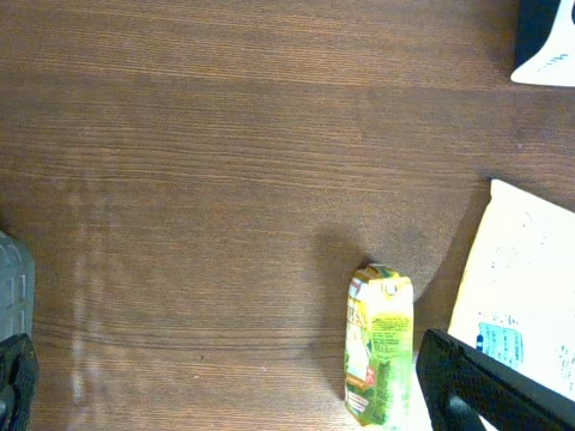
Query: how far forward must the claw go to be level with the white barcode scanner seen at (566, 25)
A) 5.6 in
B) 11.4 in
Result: B
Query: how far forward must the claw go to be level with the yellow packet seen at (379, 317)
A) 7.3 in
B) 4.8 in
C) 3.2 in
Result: A
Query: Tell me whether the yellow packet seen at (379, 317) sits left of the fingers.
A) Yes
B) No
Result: B
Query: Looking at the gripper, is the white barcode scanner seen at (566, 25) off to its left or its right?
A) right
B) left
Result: A
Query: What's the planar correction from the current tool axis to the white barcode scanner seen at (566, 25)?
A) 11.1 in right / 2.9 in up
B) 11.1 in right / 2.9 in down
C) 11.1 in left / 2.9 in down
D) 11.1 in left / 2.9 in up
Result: A
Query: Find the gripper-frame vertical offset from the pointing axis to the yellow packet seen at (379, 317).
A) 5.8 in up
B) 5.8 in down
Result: B
